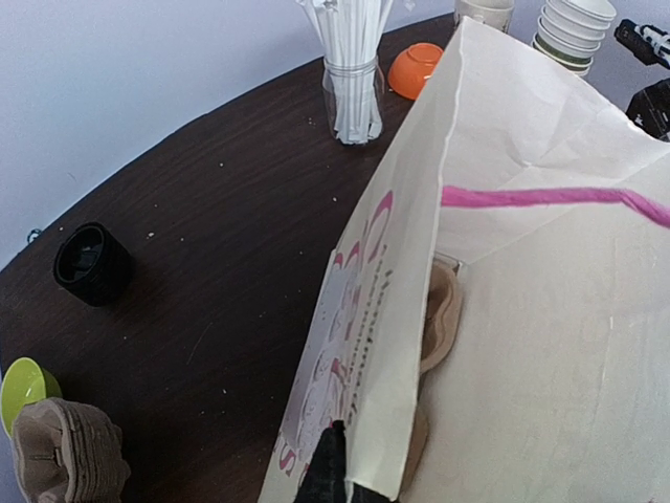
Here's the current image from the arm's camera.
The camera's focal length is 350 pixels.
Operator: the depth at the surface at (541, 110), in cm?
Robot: 10.3 cm
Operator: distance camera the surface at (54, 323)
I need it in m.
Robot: 0.380 m
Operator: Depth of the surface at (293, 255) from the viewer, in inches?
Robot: 15.4 in
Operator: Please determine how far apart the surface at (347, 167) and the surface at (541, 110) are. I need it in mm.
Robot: 349 mm
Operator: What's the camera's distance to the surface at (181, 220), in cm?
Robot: 42.9 cm
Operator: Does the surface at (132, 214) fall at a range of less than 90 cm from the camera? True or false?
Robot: true
